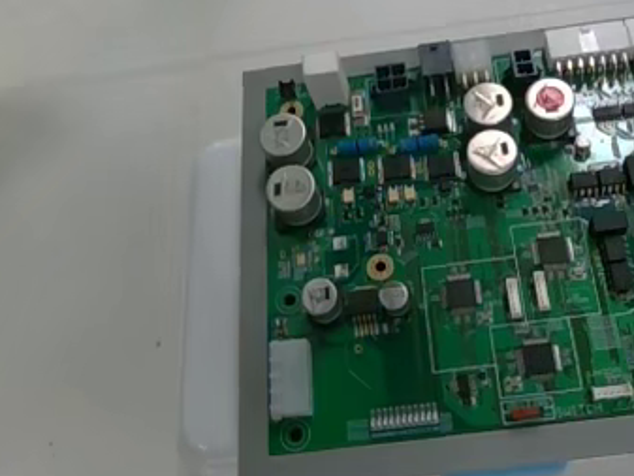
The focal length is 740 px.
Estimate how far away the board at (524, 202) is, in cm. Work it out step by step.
True size ≈ 13.0 cm
Opposite edges: (511, 53), (545, 422)
Apparent size = √((545 - 511)² + (422 - 53)²) = 371 px
Depth = focal length · true size / apparent size = 740 · 13.0 / 371 = 25.9 cm
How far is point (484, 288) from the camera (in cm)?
25.0
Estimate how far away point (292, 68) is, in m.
0.302
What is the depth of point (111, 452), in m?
0.374
